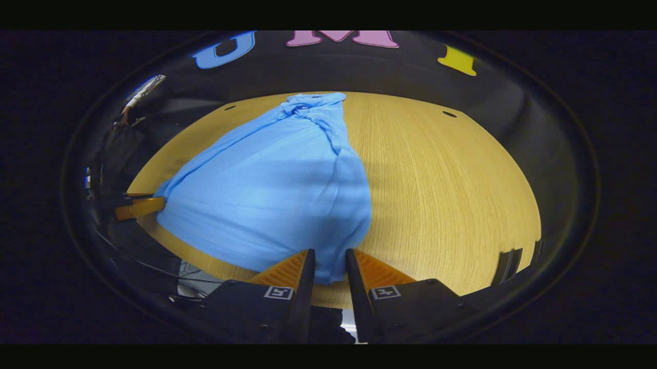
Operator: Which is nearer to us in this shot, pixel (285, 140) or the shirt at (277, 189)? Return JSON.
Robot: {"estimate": "shirt at (277, 189)"}
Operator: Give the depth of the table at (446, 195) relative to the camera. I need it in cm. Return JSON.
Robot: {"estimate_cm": 17.1}
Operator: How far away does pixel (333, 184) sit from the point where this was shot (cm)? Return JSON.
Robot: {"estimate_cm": 18.8}
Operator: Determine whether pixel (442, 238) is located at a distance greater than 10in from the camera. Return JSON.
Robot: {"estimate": false}
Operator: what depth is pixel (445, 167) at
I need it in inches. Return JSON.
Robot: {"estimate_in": 7.9}
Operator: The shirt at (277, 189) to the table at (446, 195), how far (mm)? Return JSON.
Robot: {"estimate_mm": 234}
